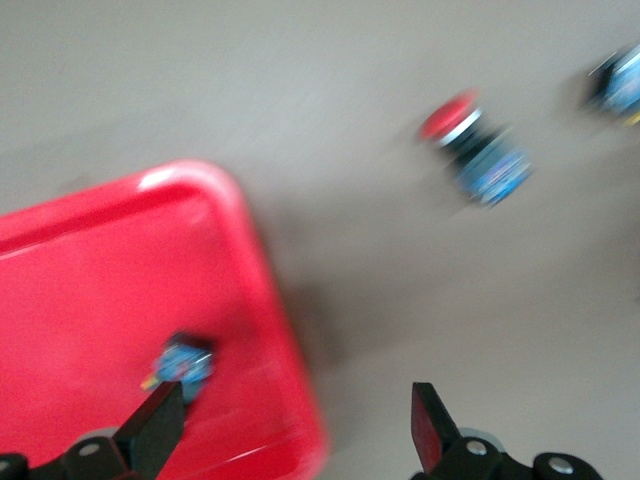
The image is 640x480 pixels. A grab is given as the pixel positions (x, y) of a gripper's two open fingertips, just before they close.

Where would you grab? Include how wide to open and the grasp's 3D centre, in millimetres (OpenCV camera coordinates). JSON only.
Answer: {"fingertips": [[437, 176], [496, 131]], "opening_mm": 56, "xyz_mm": [109, -68, 293]}

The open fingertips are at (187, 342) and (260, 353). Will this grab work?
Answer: No

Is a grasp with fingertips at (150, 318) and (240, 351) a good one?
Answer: No

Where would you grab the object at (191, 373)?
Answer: [[147, 349], [219, 377]]

